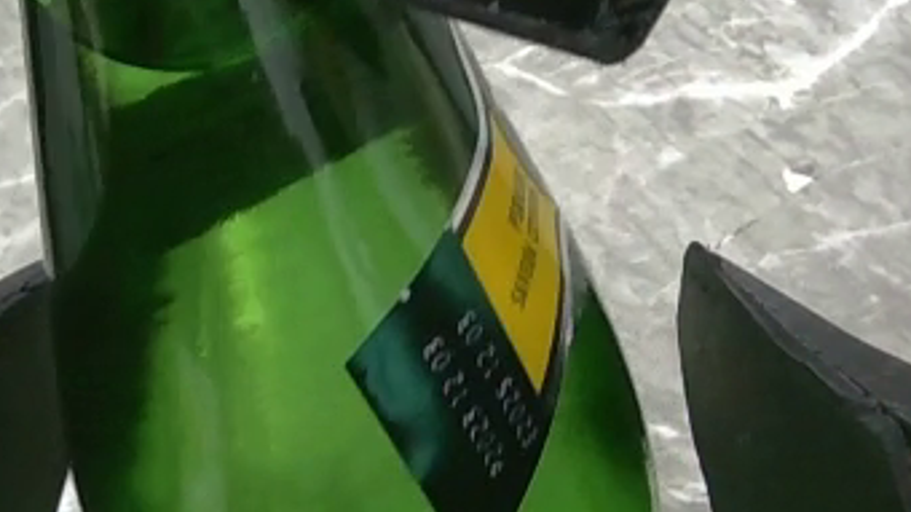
[INFO] claw tip to the green bottle seen at 360,449 distance: 6 cm
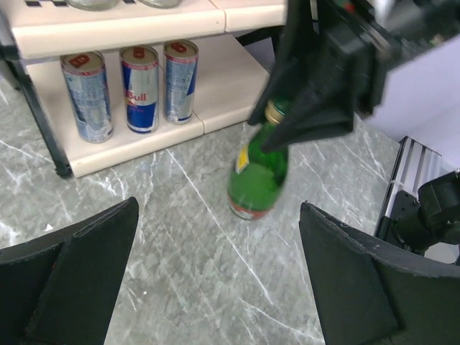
[INFO] claw tip to the bottle seen at 257,175 distance: 15 cm
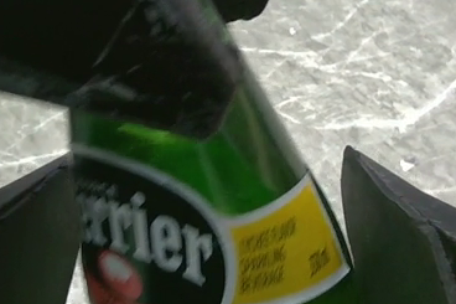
[INFO] claw tip to the bottle seen at 223,290 distance: 7 cm
